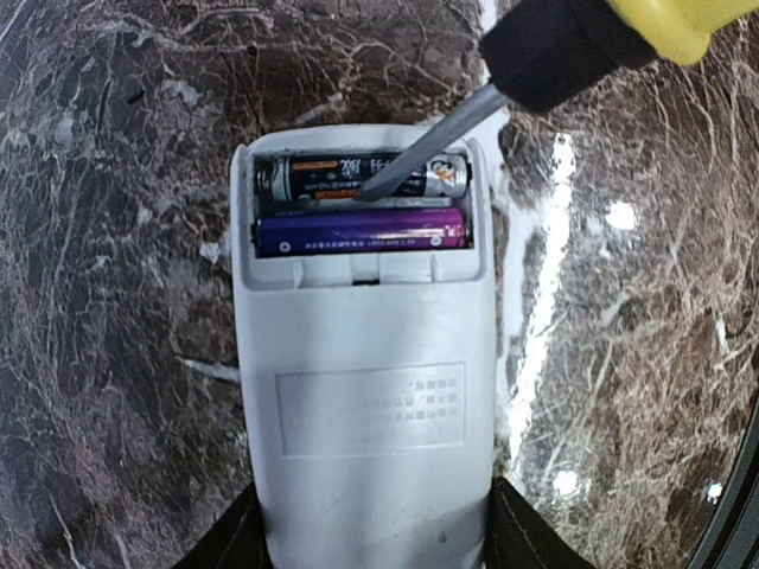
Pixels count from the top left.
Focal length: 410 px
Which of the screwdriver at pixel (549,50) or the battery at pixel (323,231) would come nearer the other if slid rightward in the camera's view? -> The battery.
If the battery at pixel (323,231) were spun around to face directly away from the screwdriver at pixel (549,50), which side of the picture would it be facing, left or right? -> Left.
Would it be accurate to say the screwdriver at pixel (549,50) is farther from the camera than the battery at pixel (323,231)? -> No.
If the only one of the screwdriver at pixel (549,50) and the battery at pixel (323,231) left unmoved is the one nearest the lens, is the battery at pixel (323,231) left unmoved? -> No.
